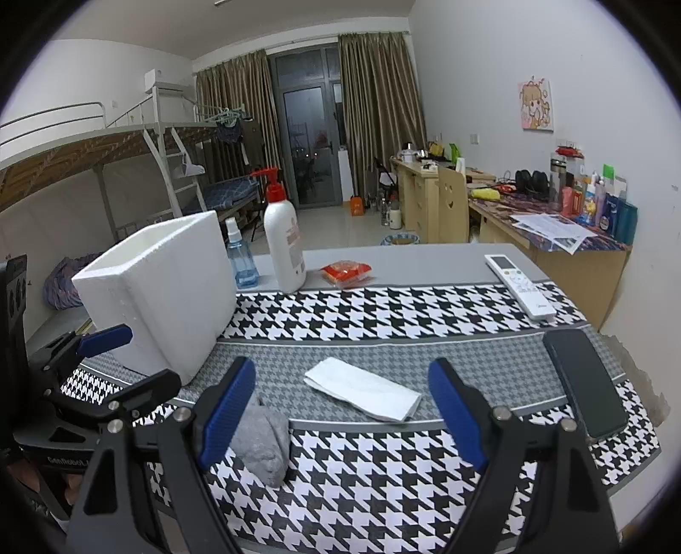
pixel (x=379, y=237) depth	2.55 m
pixel (x=447, y=255) camera range	0.47 m
estimated depth of pixel (x=199, y=326)	0.29 m
measured depth of pixel (x=152, y=157)	2.24 m
camera depth of pixel (x=238, y=76)	2.61 m
camera depth of pixel (x=320, y=278)	0.44 m
